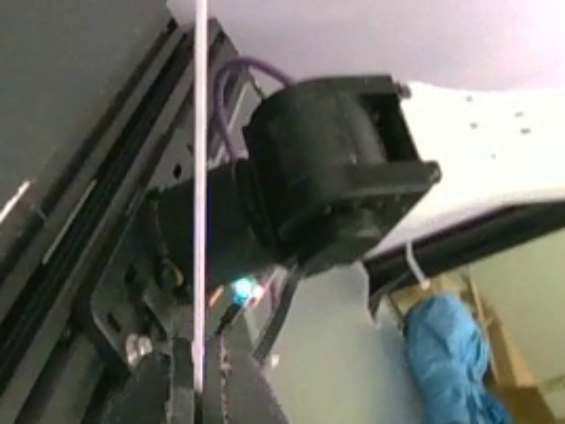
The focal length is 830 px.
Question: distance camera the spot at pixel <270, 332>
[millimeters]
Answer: The spot at pixel <270, 332> sits about 551 millimeters away.

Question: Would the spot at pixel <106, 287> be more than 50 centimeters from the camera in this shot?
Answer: No.

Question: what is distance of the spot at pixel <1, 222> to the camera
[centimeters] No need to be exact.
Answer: About 36 centimeters.

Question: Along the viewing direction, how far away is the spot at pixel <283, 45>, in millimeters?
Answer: It's about 734 millimeters away.

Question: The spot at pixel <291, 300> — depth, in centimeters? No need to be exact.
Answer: I'd estimate 63 centimeters.

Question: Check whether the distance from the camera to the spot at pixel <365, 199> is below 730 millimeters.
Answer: Yes.

